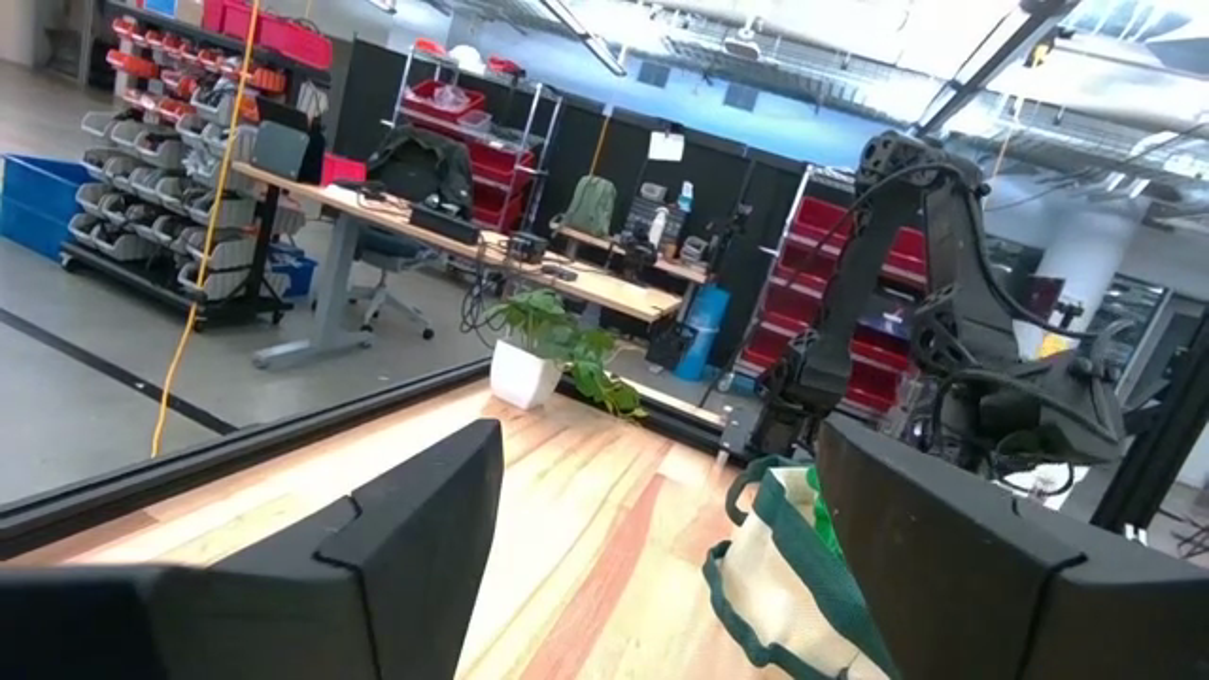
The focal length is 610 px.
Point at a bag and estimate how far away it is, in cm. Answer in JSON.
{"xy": [590, 214], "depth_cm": 400.8}
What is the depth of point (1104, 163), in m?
3.996
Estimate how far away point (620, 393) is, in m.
0.778
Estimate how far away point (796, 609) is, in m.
0.263
